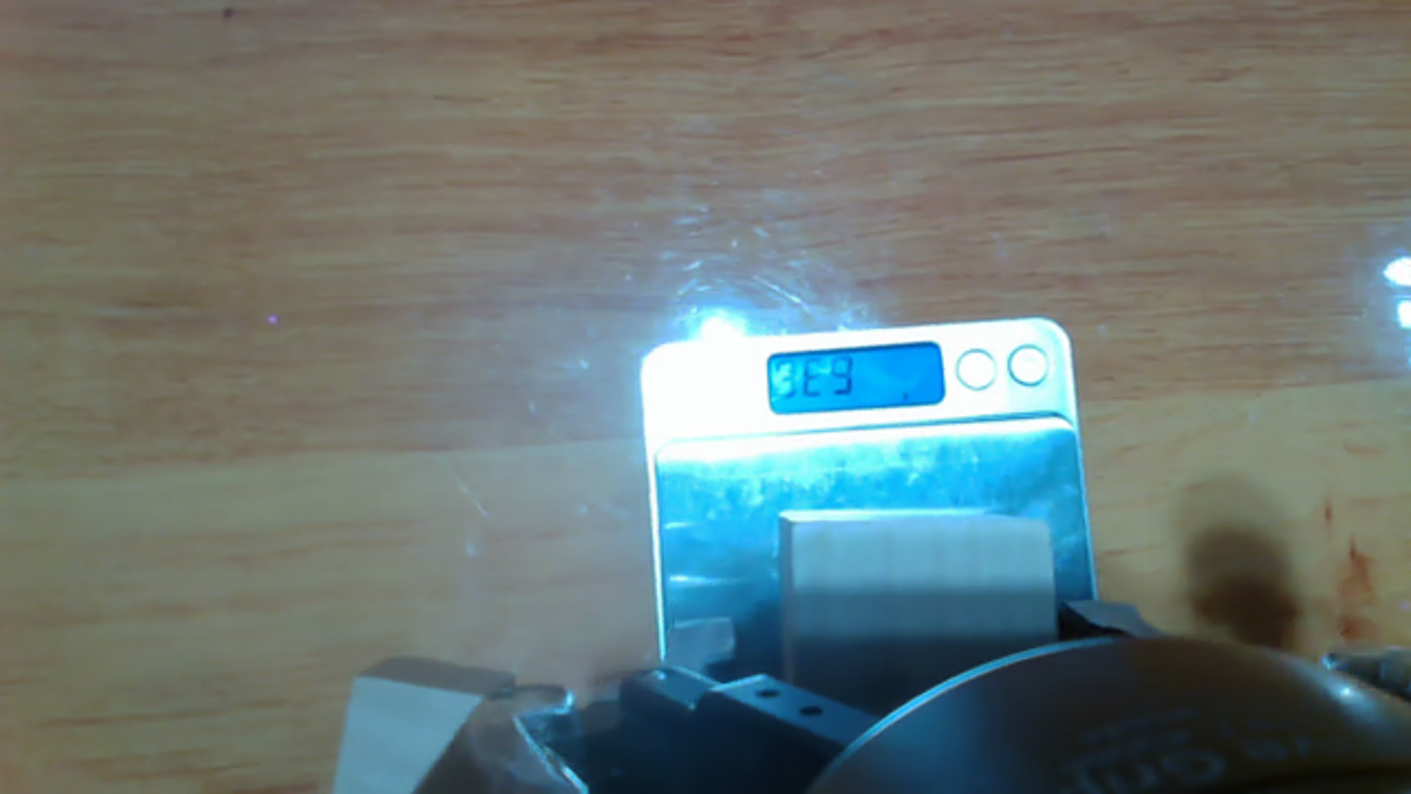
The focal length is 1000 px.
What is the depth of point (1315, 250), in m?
0.26
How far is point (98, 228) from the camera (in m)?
0.27
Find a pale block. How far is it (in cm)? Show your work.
Pixel: (918, 576)
Edge pixels: (781, 612), (1057, 612)
Size in pixels = 1057 - 781 = 276 px
Actual size ≈ 4.8 cm
Distance = focal length · actual size / size in pixels = 1000 · 4.8 / 276 = 17.4 cm
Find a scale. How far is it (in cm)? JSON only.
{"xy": [860, 475], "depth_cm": 24.0}
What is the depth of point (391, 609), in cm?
25.5
